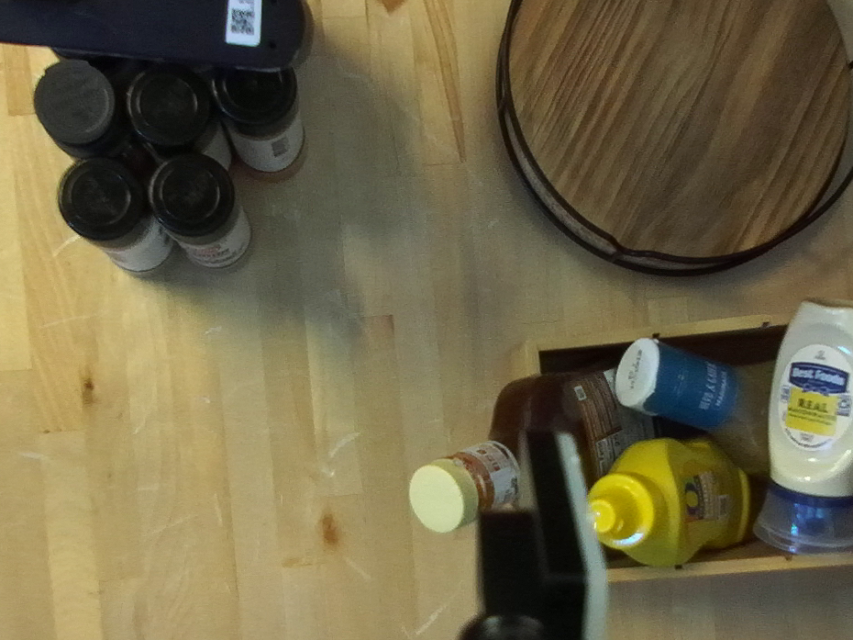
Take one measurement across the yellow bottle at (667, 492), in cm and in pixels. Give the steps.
Physical span ≈ 7.0 cm
Edges: (654, 440), (685, 562)
Span in pixels = √((685 - 654)² + (562 - 440)²) = 126 px
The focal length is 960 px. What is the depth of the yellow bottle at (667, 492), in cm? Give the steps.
Depth = focal length · physical span / span in pixels = 960 · 7.0 / 126 = 53.3 cm
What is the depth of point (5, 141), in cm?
59.8
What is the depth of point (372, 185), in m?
0.622
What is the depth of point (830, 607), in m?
0.651
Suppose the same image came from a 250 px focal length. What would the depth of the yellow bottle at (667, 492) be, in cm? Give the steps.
Depth = focal length · physical span / span in pixels = 250 · 7.0 / 126 = 13.9 cm
